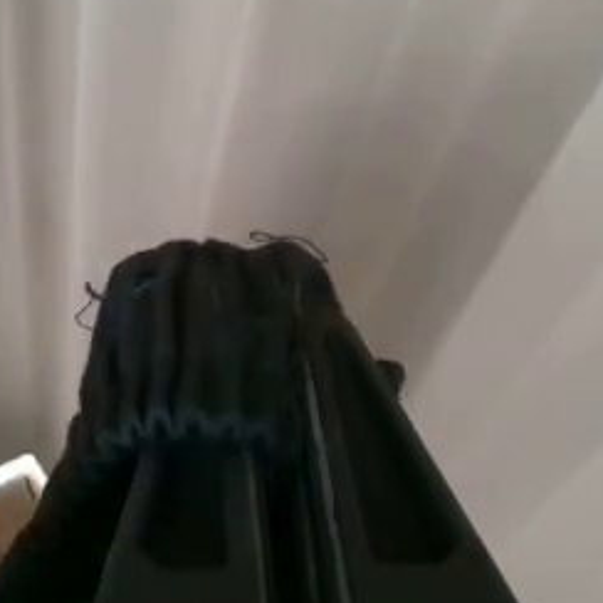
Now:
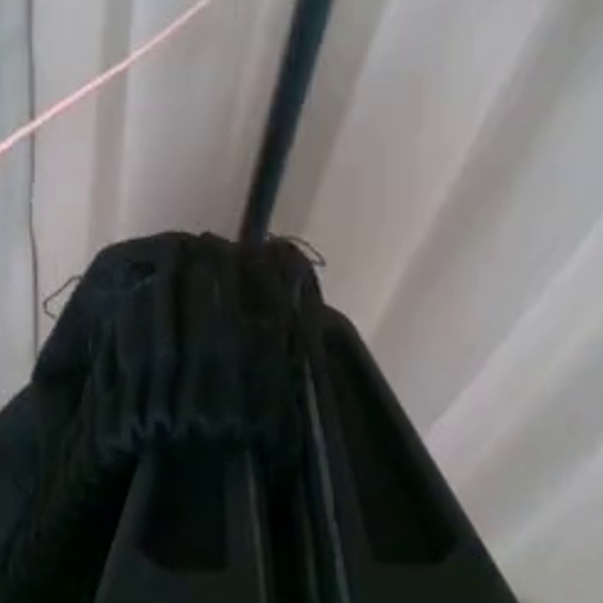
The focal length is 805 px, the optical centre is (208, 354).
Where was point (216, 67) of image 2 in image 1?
out of view
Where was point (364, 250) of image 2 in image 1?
[140, 203]
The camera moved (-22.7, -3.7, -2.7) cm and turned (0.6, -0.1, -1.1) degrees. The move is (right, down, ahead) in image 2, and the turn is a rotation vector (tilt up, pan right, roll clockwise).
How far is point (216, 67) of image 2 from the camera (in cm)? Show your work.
Same point in image 1: out of view, so can't triangulate
Depth ≈ 76.0 cm
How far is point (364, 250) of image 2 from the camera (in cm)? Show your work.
Same point in image 1: (140, 203)
Lens distortion: small
Corrected for the turn = (140, 203) rotated by (-0.6, 0.1, 1.1) degrees = (144, 210)
Shift in x = 144 − 364 = -220 px
Pixels from centre = 144 − 208 = -64 px
Depth = (focal length × move right − pixels from centre × move ahead) / shift = (805 × (-22.7) − (-64) × (-2.7)) / (-220) = (-18273.5 − 172.8) / (-220) = -18446.3 / (-220) = 83.8 cm
